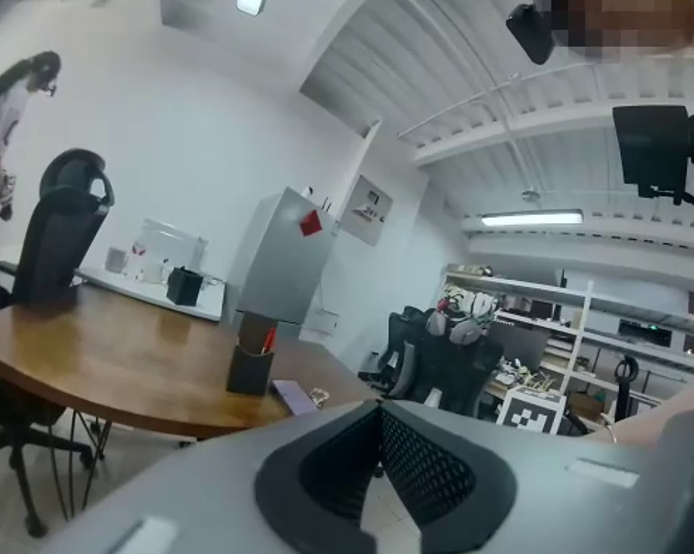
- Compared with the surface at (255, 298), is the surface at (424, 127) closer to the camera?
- no
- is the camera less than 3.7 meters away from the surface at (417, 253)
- yes
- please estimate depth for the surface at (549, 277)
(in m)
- around 2.75 meters
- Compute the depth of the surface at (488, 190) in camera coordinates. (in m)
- around 2.47 meters
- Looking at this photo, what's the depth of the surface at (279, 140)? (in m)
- around 1.85 meters
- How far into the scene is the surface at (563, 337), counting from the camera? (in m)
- around 1.57 meters
